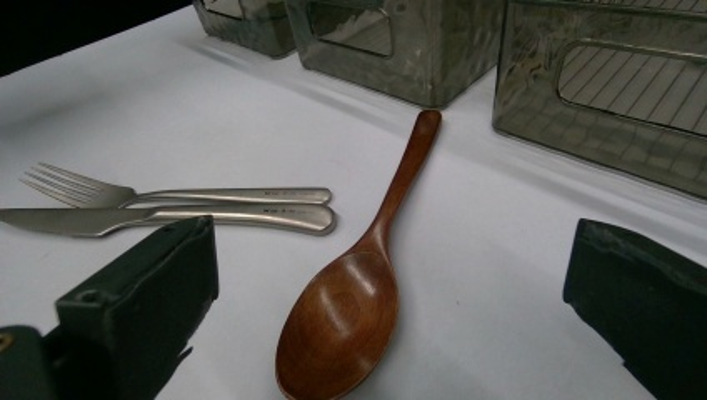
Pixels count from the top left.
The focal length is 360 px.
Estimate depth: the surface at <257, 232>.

193mm

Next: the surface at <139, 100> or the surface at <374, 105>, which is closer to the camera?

the surface at <374, 105>

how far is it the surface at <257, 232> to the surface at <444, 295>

101mm

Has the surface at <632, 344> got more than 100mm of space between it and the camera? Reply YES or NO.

NO

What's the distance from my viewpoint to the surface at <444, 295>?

150mm

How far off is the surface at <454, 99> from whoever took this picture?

247mm

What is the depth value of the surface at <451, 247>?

165mm

